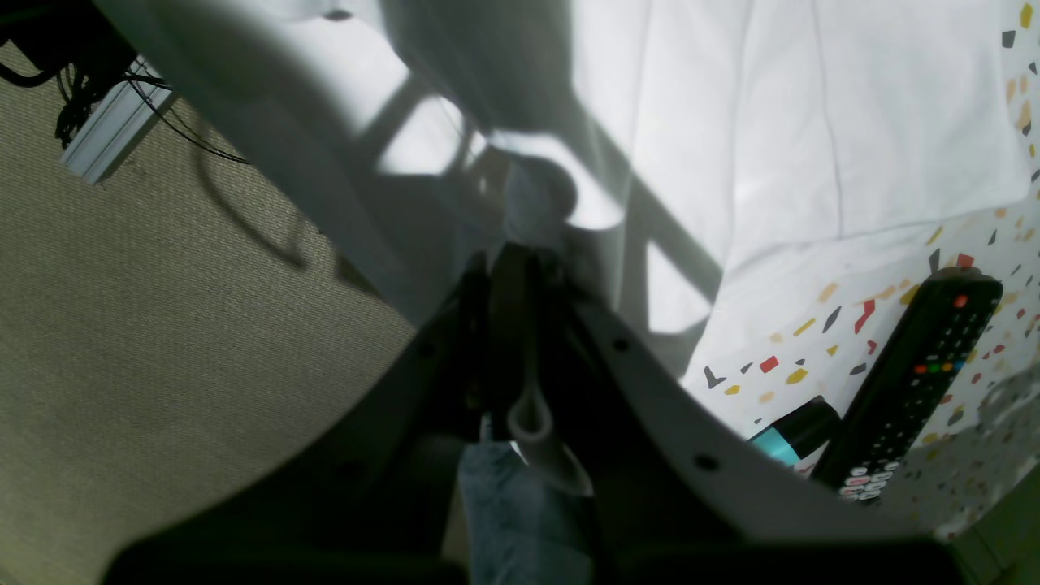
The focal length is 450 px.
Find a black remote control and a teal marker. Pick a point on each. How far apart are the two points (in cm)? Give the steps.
Black remote control: at (910, 382), depth: about 24.7 cm
Teal marker: at (792, 435), depth: about 24.3 cm
Difference in the image plane: about 7.5 cm
Depth difference = 24.7 - 24.3 = 0.4 cm
Straight-line distance = sqrt(difference in the image plane^2 + depth difference^2) = sqrt(7.5^2 + 0.4^2) = 7.5 cm
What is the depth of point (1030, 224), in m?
0.24
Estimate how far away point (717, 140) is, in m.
0.17
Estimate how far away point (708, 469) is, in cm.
5.9
